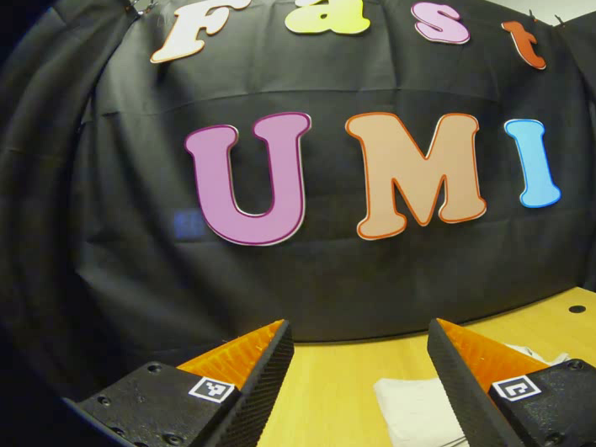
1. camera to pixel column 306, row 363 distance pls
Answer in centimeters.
About 57.6 centimeters from the camera.
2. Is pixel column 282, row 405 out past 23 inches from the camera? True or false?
false
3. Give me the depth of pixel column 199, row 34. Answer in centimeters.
It's 57.3 centimeters away.
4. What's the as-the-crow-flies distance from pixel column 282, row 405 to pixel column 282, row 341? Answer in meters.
About 0.443 meters, straight-line.
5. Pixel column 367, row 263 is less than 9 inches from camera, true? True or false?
false
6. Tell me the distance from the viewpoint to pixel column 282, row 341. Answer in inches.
Estimated at 5.0 inches.
